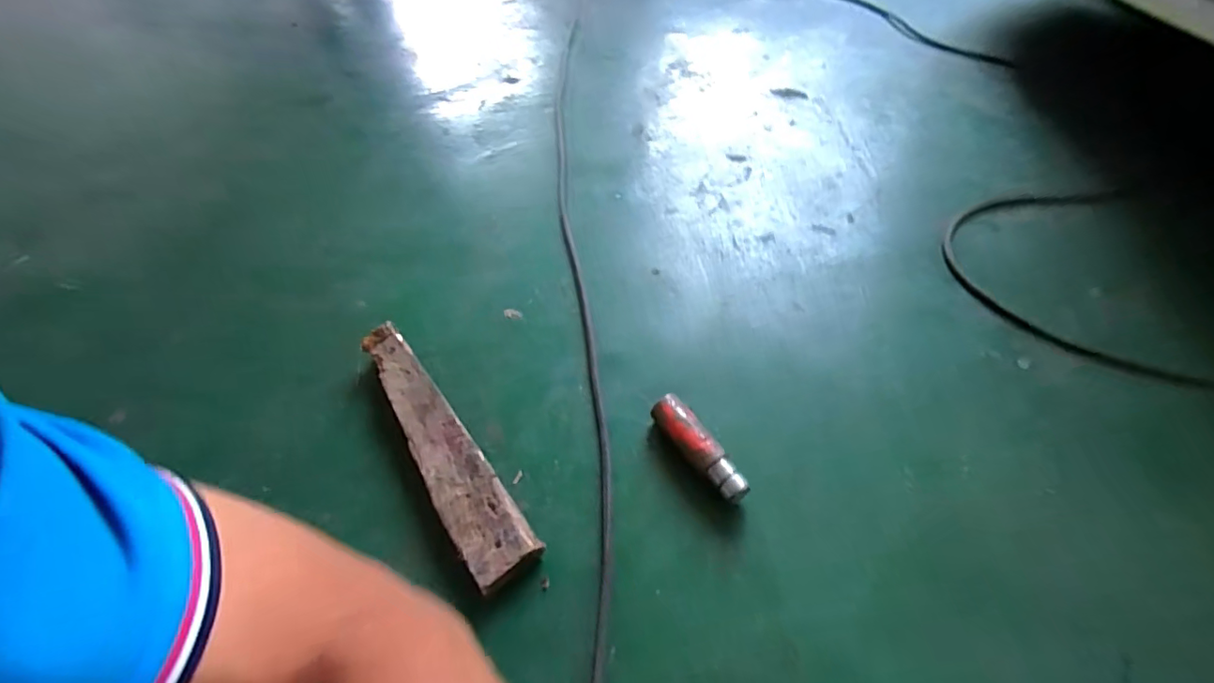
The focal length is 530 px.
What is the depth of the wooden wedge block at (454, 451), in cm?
63.5
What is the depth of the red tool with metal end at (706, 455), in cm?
61.0
